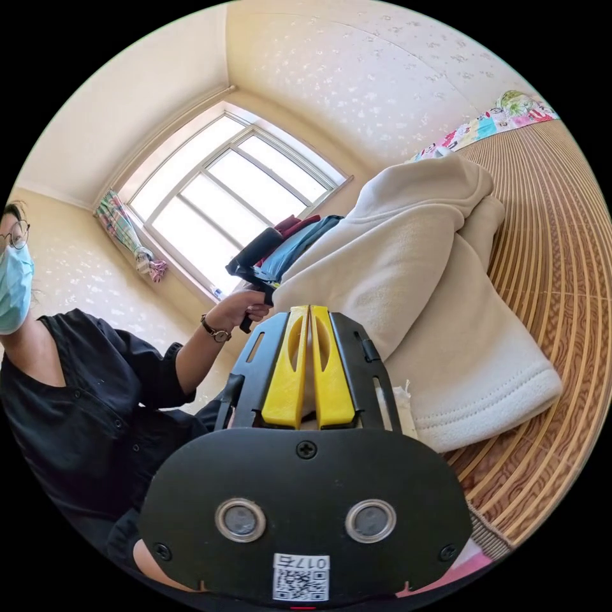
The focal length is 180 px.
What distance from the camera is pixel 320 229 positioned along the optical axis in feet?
1.660

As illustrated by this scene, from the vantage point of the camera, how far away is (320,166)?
1.567 metres

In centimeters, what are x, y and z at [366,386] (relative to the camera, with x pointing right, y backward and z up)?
(2.6, -6.9, -3.1)

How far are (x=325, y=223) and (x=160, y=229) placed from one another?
2038 mm

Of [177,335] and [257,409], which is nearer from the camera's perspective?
[257,409]

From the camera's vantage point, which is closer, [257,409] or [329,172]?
[257,409]

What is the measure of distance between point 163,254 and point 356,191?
80.85 inches

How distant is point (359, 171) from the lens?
150.1cm

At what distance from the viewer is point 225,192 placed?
5.157ft

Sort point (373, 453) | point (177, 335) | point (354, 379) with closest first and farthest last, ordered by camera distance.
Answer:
point (373, 453), point (354, 379), point (177, 335)

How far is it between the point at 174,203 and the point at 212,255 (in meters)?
0.850

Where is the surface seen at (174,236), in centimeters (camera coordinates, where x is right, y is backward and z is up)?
(-140.5, -153.0, 80.6)

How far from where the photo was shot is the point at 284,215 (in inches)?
67.09

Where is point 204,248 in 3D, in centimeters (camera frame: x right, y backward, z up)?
(-103.9, -162.1, 64.9)

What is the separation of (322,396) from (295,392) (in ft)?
0.037

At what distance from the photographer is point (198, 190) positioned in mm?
1512

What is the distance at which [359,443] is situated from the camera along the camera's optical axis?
0.045 m

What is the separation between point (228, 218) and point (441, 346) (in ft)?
6.641

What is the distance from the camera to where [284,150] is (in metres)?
1.571

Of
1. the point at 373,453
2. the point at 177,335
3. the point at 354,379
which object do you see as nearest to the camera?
the point at 373,453

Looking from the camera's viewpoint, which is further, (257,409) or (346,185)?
(346,185)

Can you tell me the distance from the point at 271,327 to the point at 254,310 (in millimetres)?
238

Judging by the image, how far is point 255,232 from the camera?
1685 millimetres
